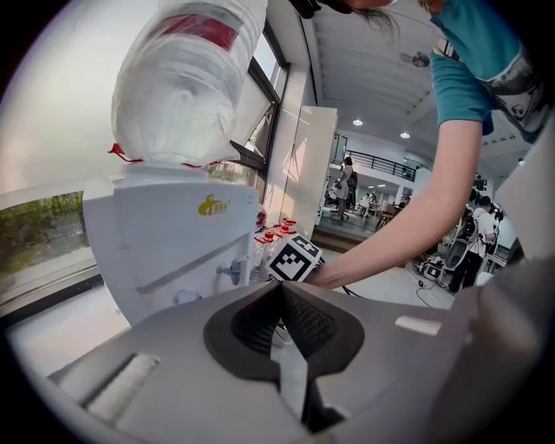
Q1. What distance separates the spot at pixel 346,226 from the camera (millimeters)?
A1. 2762

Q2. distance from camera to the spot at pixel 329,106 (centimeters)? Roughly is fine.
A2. 217

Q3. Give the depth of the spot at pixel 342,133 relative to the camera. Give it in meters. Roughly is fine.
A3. 4.99

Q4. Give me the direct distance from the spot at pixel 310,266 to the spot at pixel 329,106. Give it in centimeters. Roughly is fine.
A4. 335

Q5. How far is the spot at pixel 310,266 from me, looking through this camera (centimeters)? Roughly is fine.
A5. 21

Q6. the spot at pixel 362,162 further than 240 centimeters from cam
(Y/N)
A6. Y.

